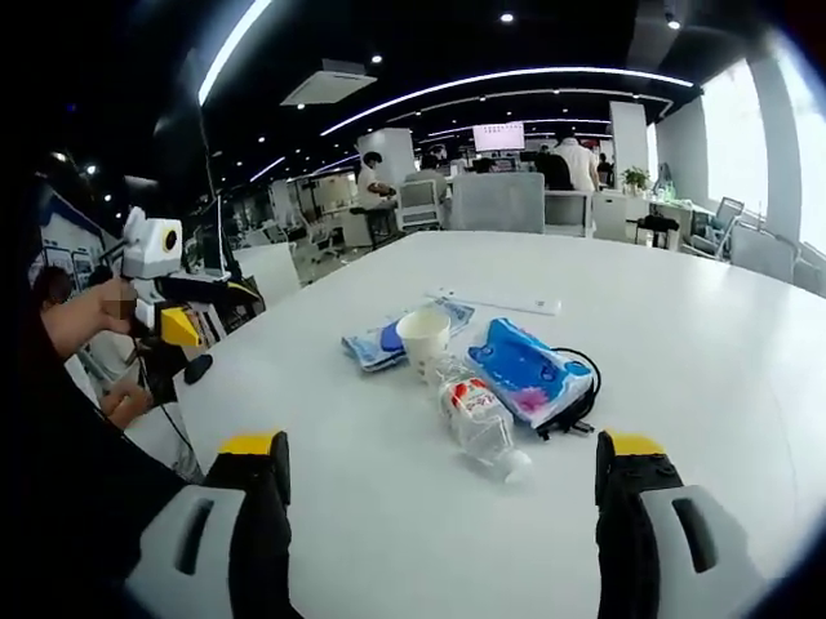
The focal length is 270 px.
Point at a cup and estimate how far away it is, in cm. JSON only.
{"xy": [417, 325], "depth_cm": 38.9}
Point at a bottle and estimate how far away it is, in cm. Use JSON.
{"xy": [480, 422], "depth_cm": 25.6}
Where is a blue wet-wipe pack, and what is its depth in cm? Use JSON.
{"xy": [540, 383], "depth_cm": 27.8}
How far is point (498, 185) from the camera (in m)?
1.191
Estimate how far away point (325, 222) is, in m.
4.648
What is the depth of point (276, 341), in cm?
55.4
